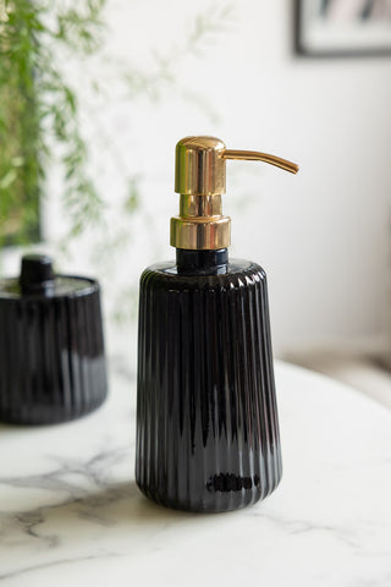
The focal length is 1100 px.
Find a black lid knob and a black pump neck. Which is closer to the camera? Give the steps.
Black lid knob: at (37, 273), depth ≈ 69.2 cm
Black pump neck: at (202, 262), depth ≈ 56.1 cm
Compare the depths: 56.1 < 69.2
Closer to the camera: black pump neck
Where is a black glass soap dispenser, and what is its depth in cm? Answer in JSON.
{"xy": [205, 354], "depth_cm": 55.4}
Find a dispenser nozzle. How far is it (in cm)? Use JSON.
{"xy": [207, 191], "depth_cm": 54.9}
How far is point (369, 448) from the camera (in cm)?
65.8
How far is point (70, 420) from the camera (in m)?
0.71
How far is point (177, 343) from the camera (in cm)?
55.6
